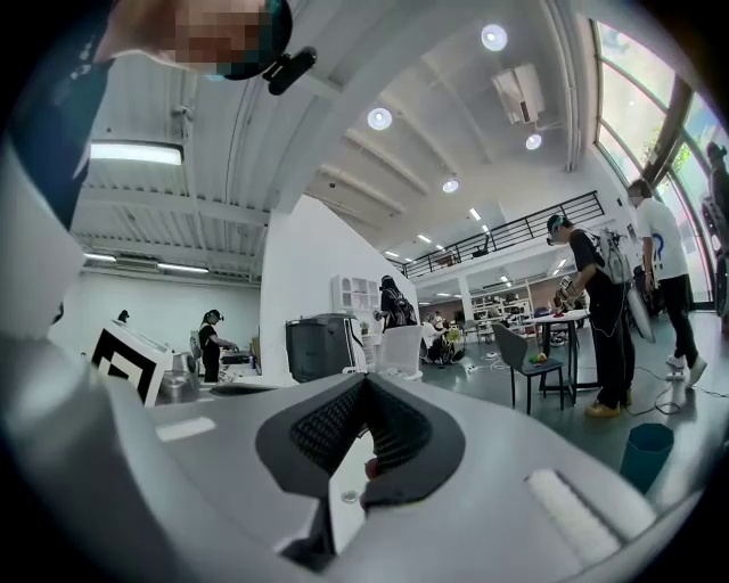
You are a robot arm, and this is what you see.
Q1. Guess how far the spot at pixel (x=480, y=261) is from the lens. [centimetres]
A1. 506.2 cm

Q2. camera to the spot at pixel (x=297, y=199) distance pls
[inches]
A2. 67.0 in

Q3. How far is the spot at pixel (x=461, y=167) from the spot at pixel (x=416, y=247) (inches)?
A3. 186.2 in

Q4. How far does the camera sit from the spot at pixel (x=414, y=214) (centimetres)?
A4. 741.8 cm

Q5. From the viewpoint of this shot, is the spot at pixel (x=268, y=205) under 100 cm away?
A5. Nope

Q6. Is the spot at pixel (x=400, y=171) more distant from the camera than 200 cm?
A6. Yep

